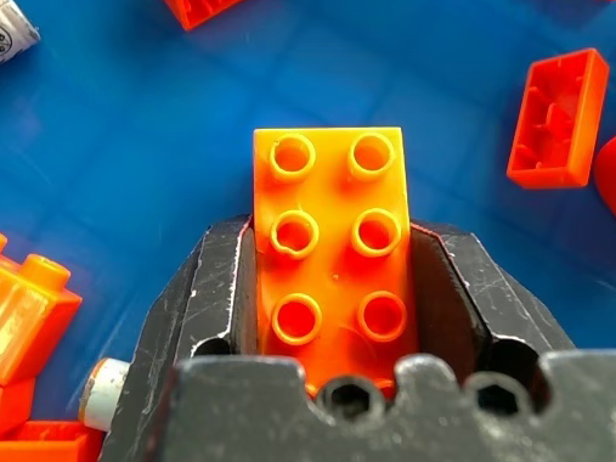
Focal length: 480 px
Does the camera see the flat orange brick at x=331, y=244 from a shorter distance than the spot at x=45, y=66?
Yes.
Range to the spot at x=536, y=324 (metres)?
Roughly 0.067 metres.
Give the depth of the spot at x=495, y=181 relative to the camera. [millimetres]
132 millimetres.
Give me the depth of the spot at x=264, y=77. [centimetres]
Depth: 12.9 centimetres.
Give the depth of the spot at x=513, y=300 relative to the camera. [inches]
Approximately 2.8 inches.
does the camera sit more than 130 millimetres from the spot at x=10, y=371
No.
